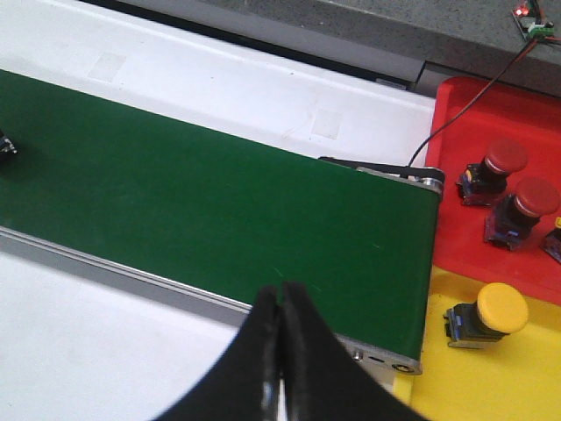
Query: What's the camera depth reading for point x=202, y=331?
Result: 37.6 centimeters
Query: What's the camera depth reading for point x=277, y=391?
Result: 7.4 centimeters
Query: What's the camera depth reading for point x=443, y=279?
Result: 38.9 centimeters
Query: What's the camera depth reading for point x=301, y=372?
Result: 7.3 centimeters
Query: What's the camera depth reading for point x=150, y=70?
Result: 53.0 centimeters
